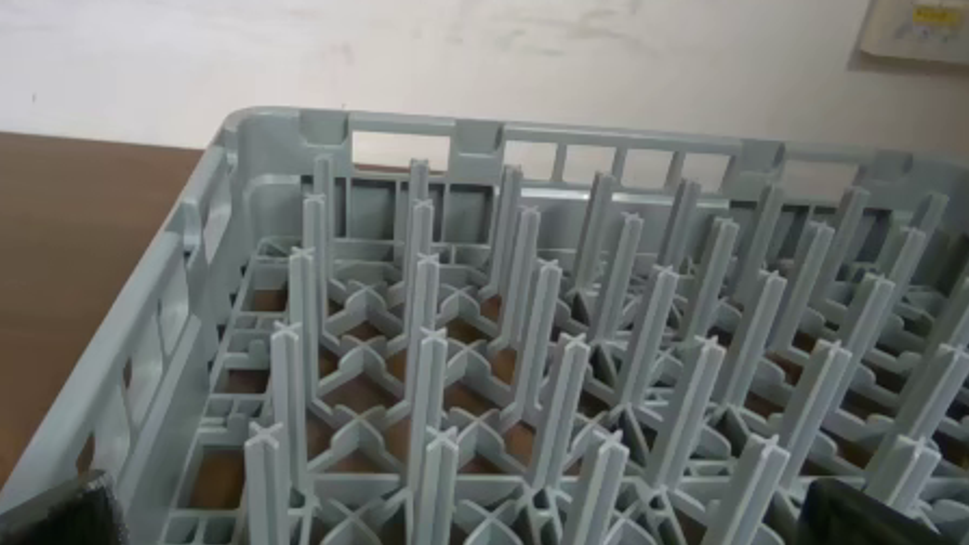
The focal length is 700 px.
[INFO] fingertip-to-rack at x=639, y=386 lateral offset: 90mm right.
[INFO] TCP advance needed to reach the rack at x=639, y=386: 222mm.
